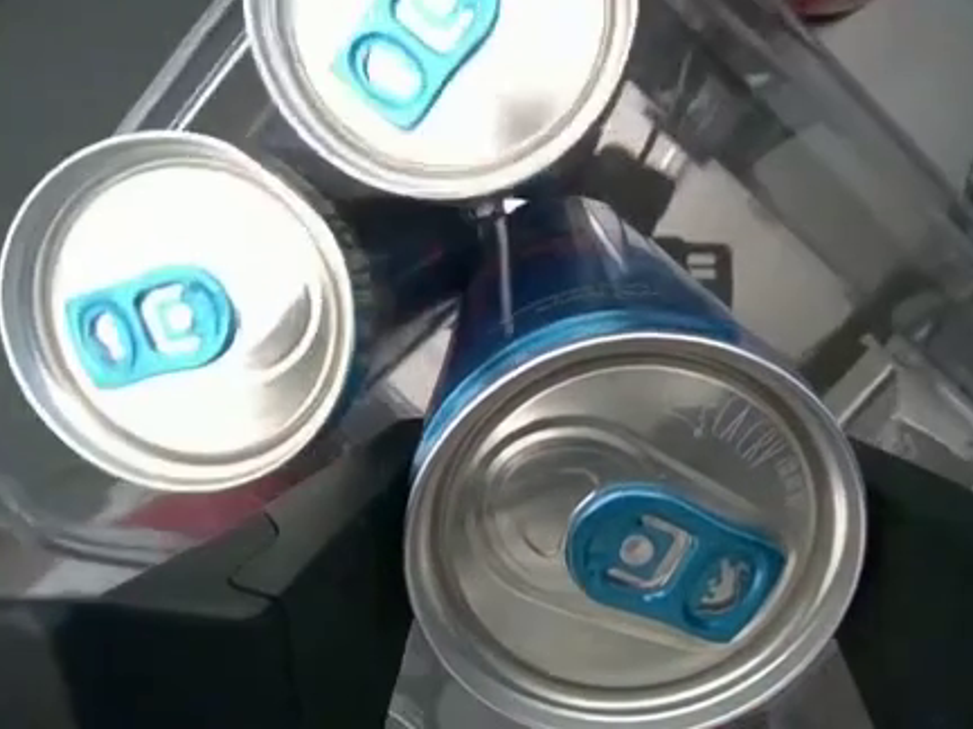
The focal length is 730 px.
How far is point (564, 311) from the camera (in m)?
0.086
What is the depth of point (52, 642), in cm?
3.7
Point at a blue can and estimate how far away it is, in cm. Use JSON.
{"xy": [636, 527], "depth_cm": 8.0}
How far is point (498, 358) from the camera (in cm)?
8.2
